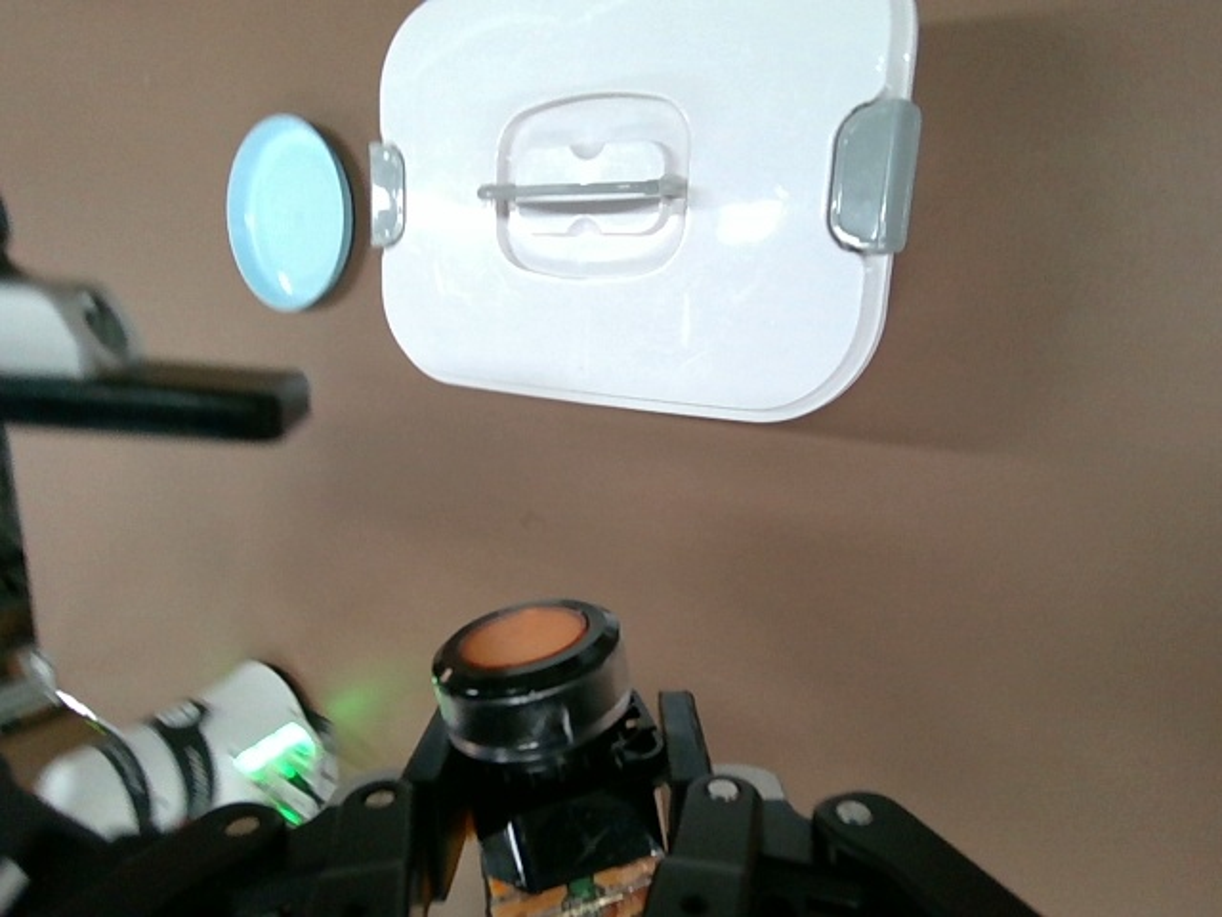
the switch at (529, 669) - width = 3.4 cm
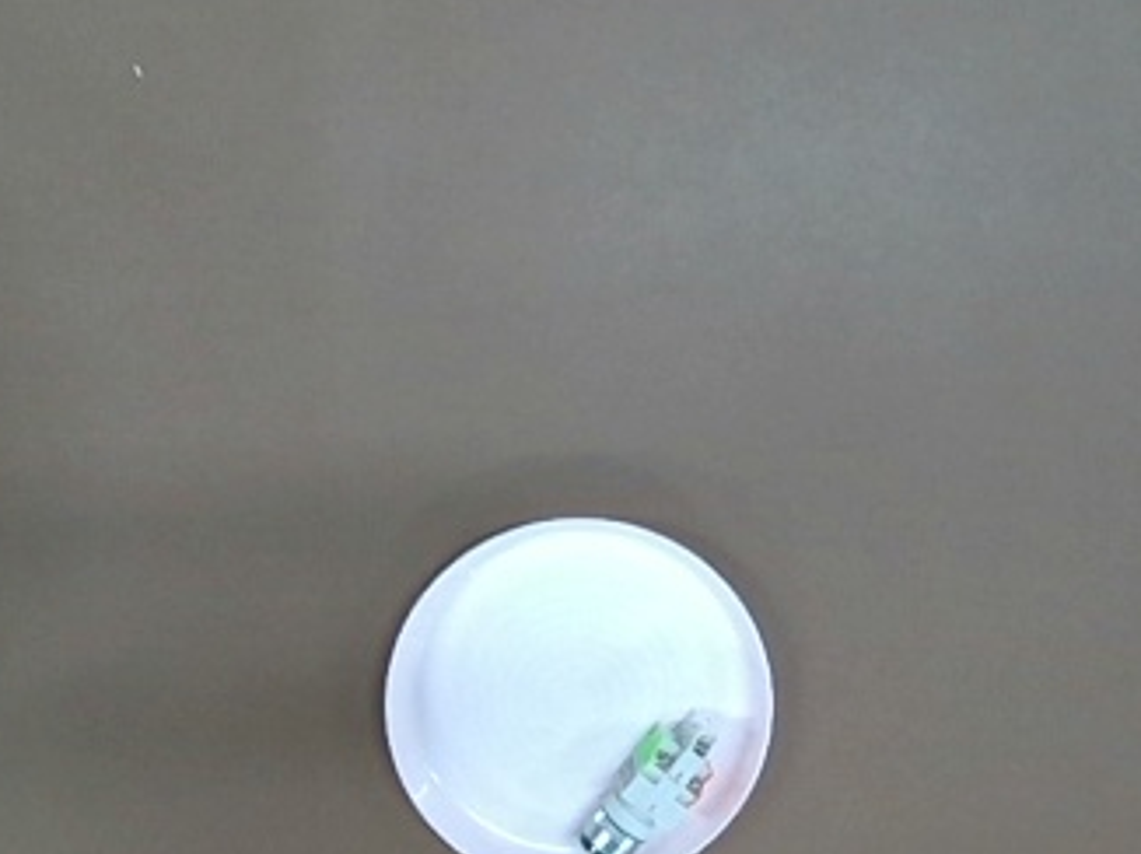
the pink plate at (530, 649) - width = 18.1 cm
